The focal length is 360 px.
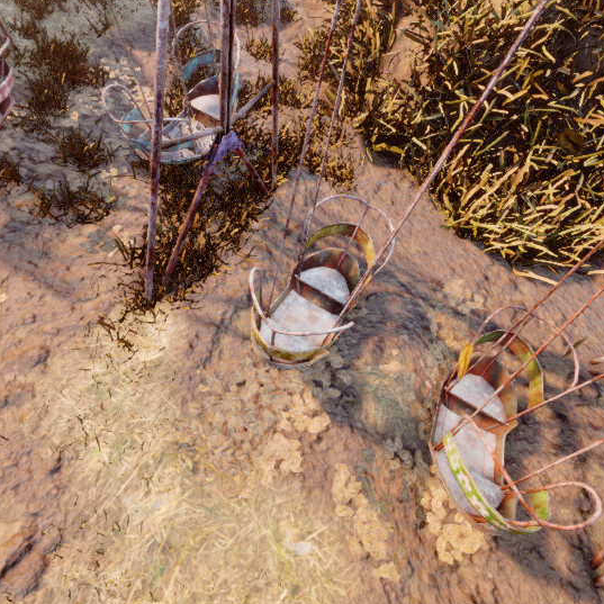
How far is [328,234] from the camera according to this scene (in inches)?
203

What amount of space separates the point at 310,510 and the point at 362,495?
0.58 m

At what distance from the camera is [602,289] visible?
2.40 metres

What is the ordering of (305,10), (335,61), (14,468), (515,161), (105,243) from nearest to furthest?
1. (14,468)
2. (105,243)
3. (515,161)
4. (335,61)
5. (305,10)

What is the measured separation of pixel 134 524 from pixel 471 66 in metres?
9.08

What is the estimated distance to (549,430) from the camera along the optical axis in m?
5.04

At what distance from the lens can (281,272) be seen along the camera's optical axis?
575cm

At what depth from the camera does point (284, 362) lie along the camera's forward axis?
430 cm

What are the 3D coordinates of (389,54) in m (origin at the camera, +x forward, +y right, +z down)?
(7.94, 2.05, -5.75)

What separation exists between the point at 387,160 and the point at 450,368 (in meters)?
4.81

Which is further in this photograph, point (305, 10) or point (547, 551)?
point (305, 10)

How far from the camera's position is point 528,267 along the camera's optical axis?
6623mm

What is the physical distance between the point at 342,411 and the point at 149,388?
2.30m

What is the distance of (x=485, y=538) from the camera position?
4.25 m

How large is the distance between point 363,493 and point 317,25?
12812 mm

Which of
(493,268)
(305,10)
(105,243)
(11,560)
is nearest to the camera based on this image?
(11,560)

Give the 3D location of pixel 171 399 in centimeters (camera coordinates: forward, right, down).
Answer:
(415, -143, 107)

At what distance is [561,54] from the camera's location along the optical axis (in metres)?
6.78

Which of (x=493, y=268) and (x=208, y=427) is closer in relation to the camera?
(x=208, y=427)

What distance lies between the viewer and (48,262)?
497 centimetres

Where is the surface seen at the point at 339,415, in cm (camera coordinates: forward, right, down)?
(460, 48, 142)

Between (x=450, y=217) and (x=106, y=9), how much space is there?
934 centimetres

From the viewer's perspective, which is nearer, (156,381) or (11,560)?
(11,560)
